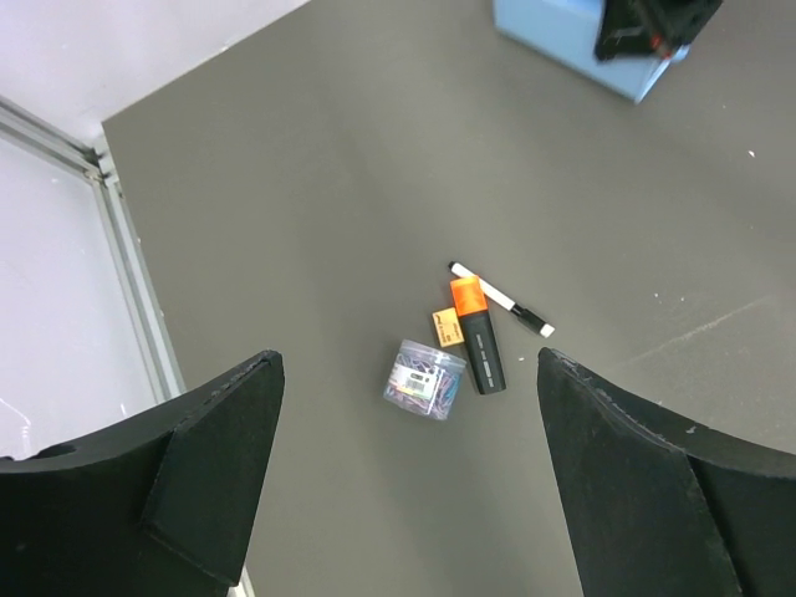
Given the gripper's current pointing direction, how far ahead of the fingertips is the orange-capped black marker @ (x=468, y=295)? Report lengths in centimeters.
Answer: 20.3
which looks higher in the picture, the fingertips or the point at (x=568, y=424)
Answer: the fingertips
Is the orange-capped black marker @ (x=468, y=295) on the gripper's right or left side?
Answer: right
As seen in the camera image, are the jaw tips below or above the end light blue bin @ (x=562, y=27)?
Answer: below
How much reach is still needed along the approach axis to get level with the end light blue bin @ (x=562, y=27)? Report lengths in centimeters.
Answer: 39.4
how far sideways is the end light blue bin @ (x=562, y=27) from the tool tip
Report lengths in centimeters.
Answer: right by 14.0
